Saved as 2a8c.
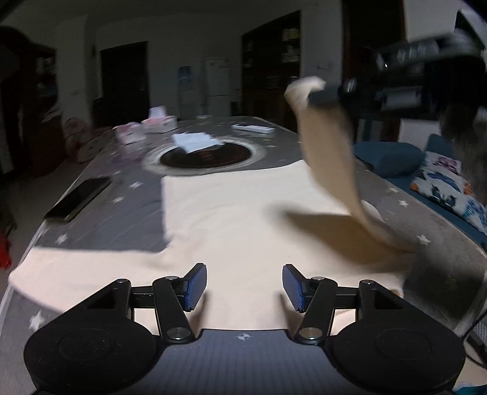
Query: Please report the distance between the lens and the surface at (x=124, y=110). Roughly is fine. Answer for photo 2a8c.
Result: ~389 cm.
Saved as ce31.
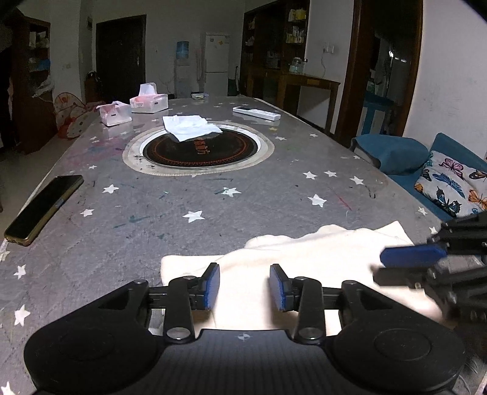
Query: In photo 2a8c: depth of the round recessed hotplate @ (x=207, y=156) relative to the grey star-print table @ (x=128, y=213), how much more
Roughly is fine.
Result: ~23 cm.
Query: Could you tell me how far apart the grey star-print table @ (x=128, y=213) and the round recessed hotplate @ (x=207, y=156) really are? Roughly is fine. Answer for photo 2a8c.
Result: ~28 cm.
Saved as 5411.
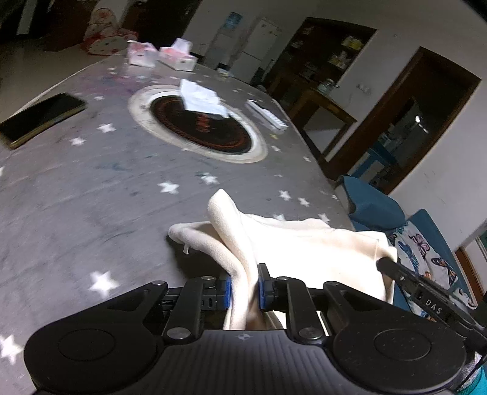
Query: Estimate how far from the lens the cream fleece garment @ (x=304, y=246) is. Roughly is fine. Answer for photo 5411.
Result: ~21 cm.
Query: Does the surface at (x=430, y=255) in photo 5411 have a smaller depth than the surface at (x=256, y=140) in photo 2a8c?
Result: Nope.
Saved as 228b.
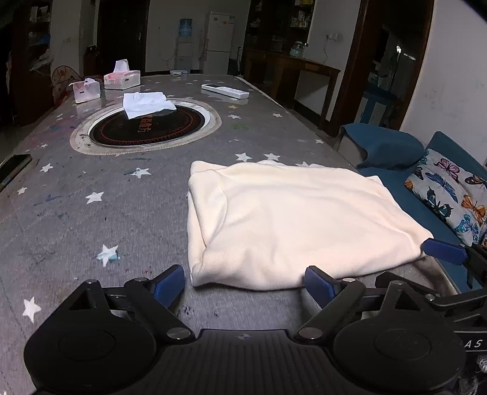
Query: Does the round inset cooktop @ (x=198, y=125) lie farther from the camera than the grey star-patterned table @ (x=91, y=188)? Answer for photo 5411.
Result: Yep.
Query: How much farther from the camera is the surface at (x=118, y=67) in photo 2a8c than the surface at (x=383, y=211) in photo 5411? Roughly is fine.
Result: 215 cm.
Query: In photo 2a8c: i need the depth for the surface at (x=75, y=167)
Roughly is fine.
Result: ~259 cm.
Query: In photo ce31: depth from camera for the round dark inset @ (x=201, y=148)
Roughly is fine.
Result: ~44 cm.
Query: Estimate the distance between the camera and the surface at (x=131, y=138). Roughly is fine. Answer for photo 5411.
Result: ~29 cm.
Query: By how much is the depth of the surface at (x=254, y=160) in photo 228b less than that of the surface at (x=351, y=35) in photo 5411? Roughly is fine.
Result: 200 cm.
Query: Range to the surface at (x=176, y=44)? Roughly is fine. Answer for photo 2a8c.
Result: ~358 cm.
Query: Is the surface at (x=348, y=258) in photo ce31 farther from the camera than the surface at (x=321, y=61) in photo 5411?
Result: Nope.
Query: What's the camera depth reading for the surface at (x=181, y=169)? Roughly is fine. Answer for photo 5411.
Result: ~30 cm.
